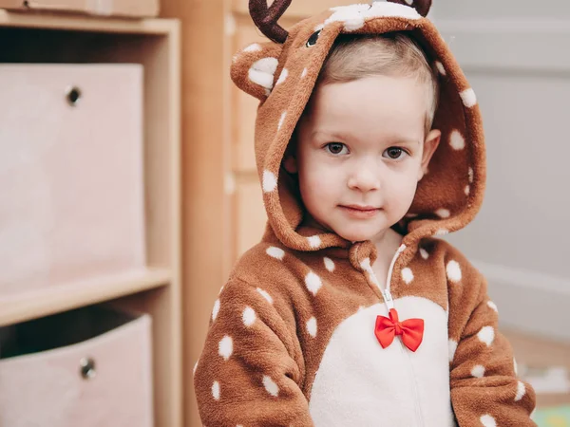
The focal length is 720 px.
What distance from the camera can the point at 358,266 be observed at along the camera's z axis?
0.89m

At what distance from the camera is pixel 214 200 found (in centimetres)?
139

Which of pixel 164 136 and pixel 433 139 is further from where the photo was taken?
pixel 164 136

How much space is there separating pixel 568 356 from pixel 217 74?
1.15 m

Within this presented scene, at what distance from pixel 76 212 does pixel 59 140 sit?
0.13 m

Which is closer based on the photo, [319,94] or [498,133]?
[319,94]

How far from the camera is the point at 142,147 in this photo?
4.42ft

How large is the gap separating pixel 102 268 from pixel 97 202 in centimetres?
12

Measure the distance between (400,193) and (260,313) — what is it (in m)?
0.22

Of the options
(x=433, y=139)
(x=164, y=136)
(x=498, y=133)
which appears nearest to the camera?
(x=433, y=139)

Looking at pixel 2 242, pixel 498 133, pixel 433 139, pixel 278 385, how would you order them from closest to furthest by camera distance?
pixel 278 385 < pixel 433 139 < pixel 2 242 < pixel 498 133

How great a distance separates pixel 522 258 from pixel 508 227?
3.6 inches

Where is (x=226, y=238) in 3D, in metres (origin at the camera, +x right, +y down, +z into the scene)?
(-0.11, 0.05, 1.39)

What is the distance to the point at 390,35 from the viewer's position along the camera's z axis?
85 centimetres

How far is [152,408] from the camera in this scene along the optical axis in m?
1.41

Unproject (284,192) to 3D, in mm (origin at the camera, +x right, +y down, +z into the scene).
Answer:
(-1, -27, 905)

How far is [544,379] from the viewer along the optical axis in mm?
1649

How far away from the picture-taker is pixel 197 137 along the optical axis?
55.7 inches

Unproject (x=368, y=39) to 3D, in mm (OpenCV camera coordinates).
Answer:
(97, -203, 837)

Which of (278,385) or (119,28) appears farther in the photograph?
(119,28)

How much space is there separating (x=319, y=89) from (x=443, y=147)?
23 centimetres

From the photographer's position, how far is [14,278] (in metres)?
1.18

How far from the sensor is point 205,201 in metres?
1.41
